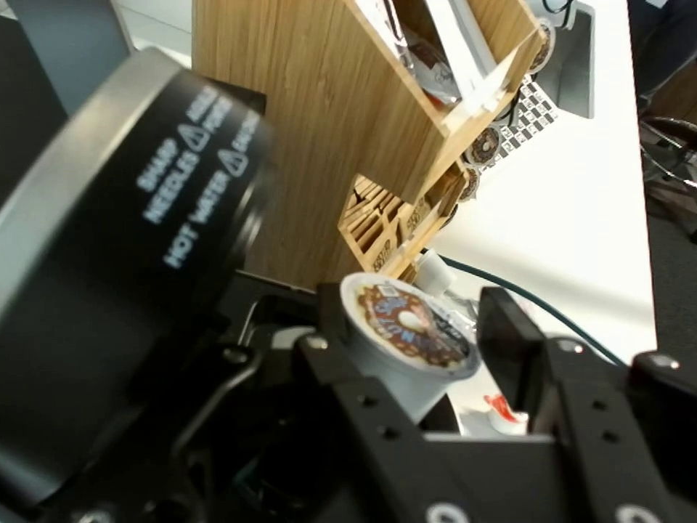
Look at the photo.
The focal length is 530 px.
how far is the coffee pod at [409, 327] from the spot at pixel [243, 187] in real life
[A] 5.6 inches [B] 2.9 inches [C] 10.6 inches [D] 1.5 inches
[B] 2.9 inches
Give the depth of the spot at pixel [11, 386] relative to the camera.
[A] 2.0 inches [B] 6.7 inches [C] 3.6 inches [D] 12.5 inches
[C] 3.6 inches
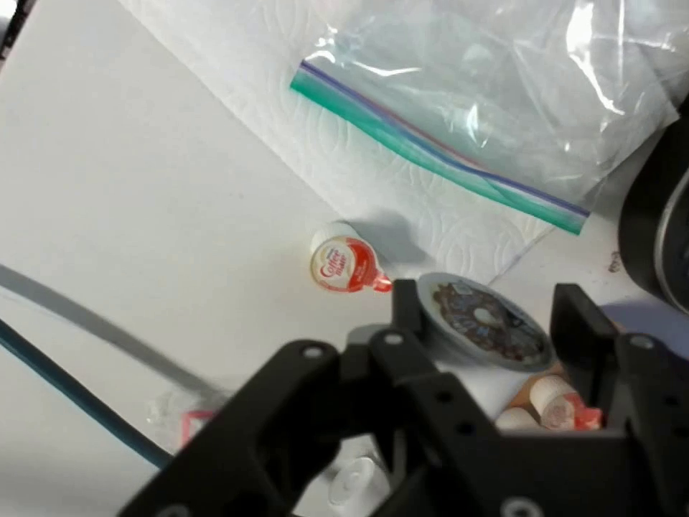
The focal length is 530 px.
how far is the paper towel at [227, 51] from the creamer cup at [341, 263] in real life
[A] 4.5 inches [B] 2.7 inches
[A] 4.5 inches
Give the depth of the paper towel at [227, 51] relative to the camera.
[A] 17.5 inches [B] 30.4 inches [C] 53.1 inches [D] 10.0 inches
[D] 10.0 inches
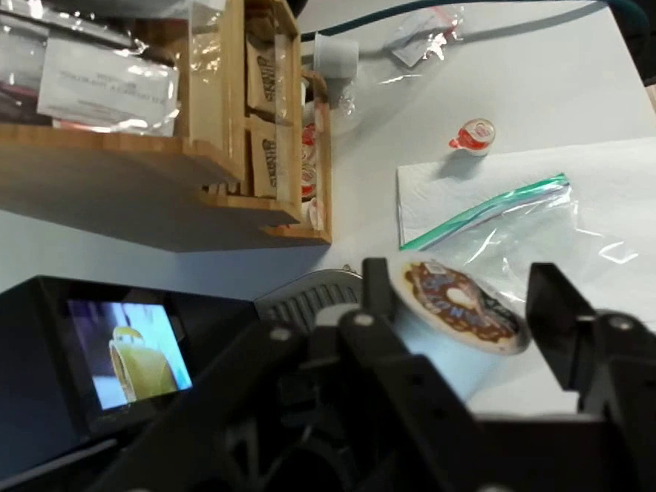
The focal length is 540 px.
how far is the paper towel at [653, 200] from the spot at pixel [537, 46] in real life
[A] 5.5 inches [B] 7.7 inches
[B] 7.7 inches
Give the depth of the paper towel at [653, 200] relative to the camera.
[A] 20.0 inches [B] 10.8 inches
[A] 20.0 inches
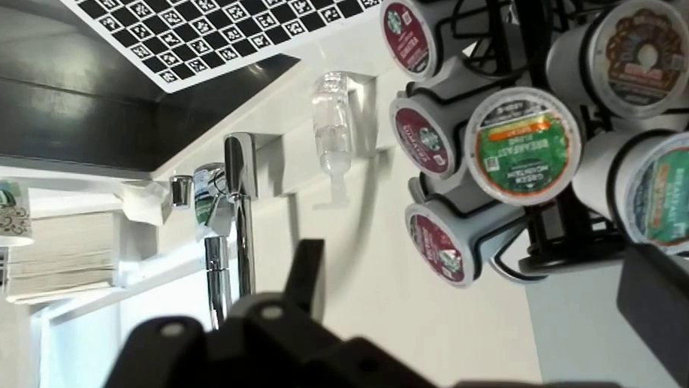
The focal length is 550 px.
how far is the spot at pixel [538, 159] from the sink at [19, 77] in real life
[A] 33.7 inches [B] 161.0 inches [C] 15.4 inches [D] 73.6 inches
[A] 33.7 inches
Give the depth of the sink at [19, 77] relative to the camera.
[A] 33.5 inches [B] 19.7 inches
[A] 33.5 inches
